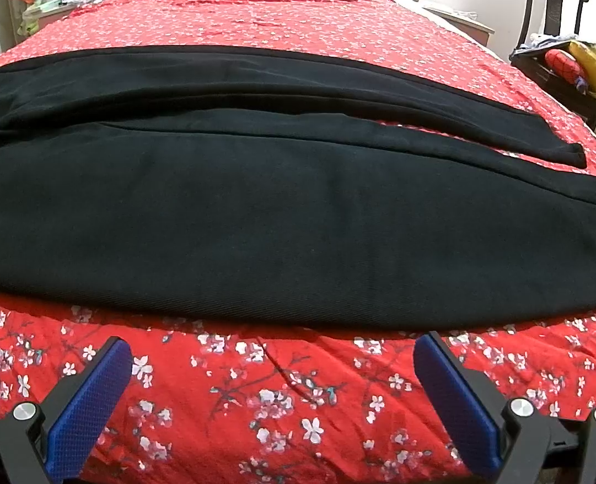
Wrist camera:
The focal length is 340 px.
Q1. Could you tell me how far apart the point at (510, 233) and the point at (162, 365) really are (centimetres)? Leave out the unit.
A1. 20.7

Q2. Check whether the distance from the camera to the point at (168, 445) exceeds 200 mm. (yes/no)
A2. No.

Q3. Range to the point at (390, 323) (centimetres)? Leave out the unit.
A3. 14.4

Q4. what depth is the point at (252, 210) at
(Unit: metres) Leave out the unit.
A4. 0.176

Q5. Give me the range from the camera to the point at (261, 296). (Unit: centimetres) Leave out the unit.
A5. 14.3

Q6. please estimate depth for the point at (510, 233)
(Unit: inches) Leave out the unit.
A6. 7.4

